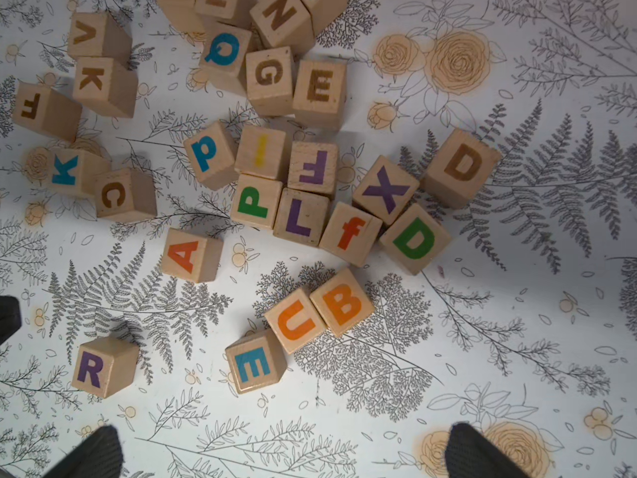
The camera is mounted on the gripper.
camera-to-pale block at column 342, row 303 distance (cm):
20.4
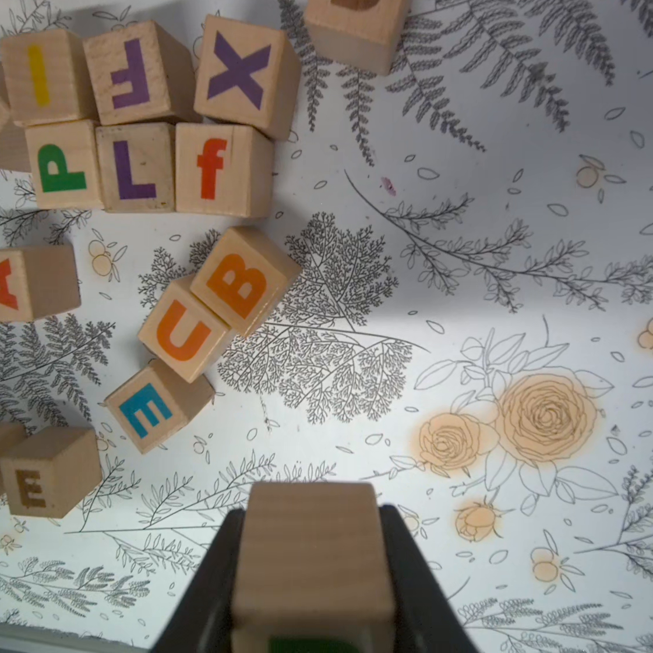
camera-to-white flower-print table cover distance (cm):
16.2
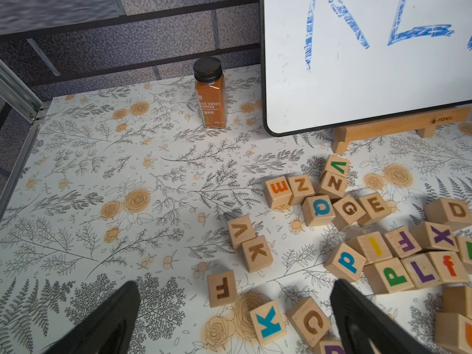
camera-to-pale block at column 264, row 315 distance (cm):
20.4
